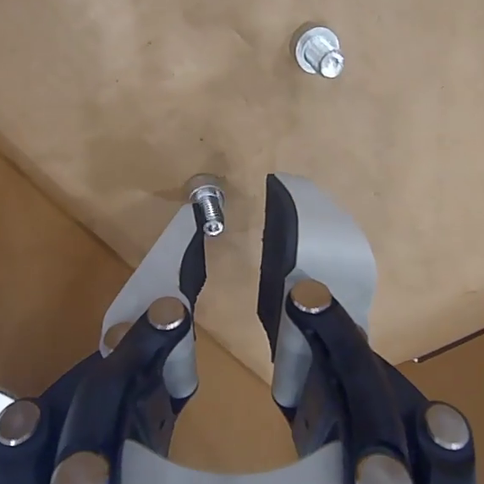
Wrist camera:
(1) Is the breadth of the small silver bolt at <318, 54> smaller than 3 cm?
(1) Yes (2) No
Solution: (1) Yes
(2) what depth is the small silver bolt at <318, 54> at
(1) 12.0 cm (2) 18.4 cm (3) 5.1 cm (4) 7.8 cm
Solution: (1) 12.0 cm
